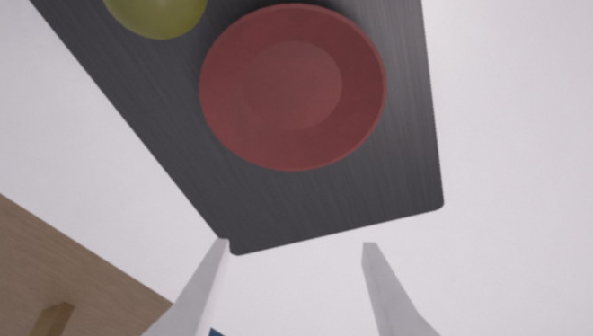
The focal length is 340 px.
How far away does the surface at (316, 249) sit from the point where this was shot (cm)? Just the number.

43.7

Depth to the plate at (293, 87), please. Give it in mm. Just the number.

280

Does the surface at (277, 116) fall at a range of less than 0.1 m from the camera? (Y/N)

N

